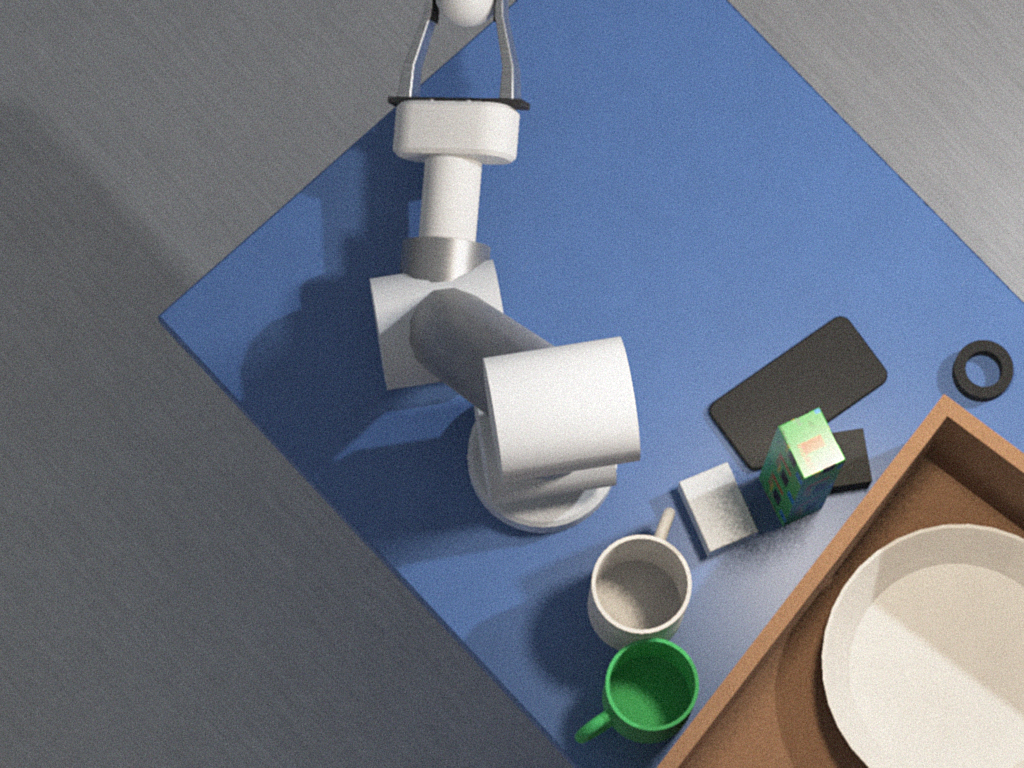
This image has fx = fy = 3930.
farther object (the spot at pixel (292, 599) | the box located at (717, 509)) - the spot at pixel (292, 599)
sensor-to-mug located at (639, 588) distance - 3.4 m
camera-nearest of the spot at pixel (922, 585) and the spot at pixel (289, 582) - the spot at pixel (922, 585)
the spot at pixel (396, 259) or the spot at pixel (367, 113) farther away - the spot at pixel (367, 113)
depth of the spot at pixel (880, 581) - 3.4 m
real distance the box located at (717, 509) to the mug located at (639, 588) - 0.1 m
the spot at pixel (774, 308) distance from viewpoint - 3.4 m
